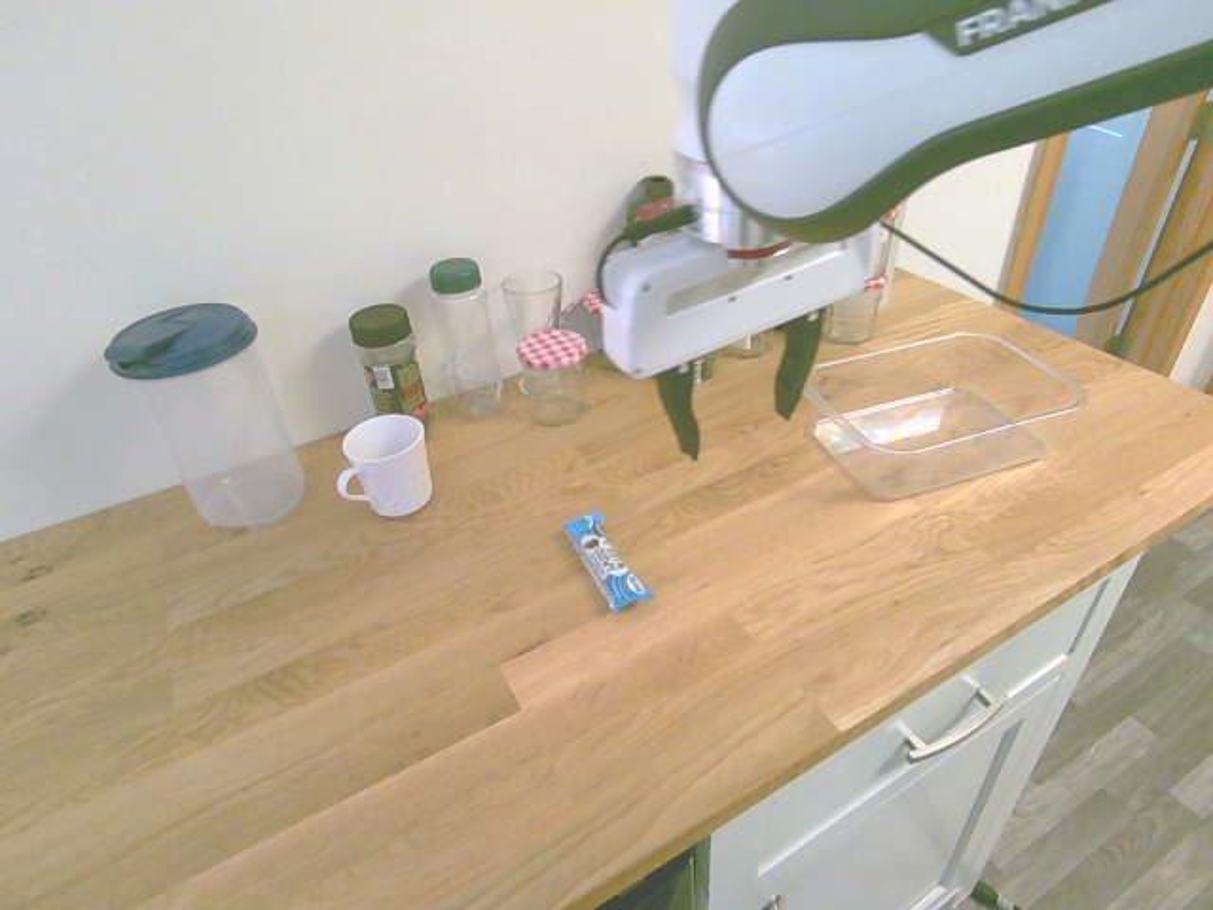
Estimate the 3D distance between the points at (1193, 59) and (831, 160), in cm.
10.6
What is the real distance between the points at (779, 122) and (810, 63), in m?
0.021
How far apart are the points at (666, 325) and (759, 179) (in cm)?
16.9
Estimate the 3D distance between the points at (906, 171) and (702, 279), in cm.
19.2
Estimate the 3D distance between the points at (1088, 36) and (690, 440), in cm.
34.9
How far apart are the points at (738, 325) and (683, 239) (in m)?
0.072
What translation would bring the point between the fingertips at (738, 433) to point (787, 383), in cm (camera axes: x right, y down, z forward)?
3.5, -3.7, -1.5
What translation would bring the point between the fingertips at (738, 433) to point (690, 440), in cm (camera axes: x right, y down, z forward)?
-4.1, 0.7, -3.6
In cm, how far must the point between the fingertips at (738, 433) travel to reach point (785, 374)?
5.7
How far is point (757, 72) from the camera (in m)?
0.278
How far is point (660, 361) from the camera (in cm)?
47.6
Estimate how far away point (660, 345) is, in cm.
46.8
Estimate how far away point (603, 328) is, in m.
0.476
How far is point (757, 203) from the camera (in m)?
0.308
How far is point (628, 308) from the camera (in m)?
0.442
